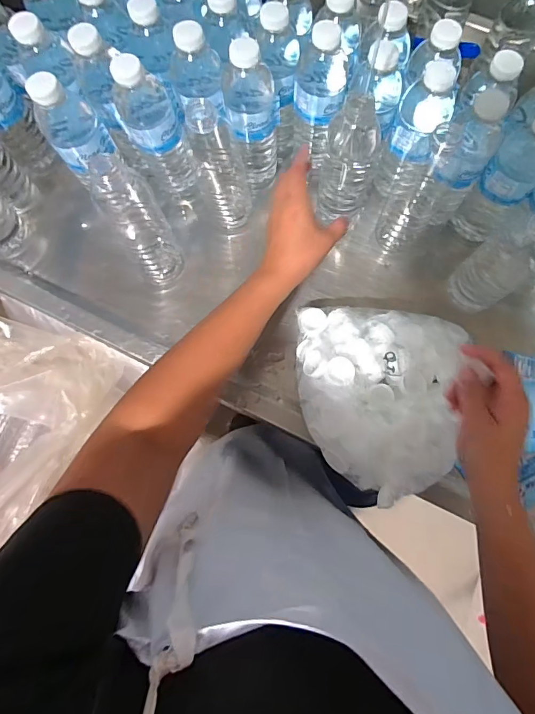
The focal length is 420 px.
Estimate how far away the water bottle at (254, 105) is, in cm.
53.1
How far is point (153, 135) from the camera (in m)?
0.484
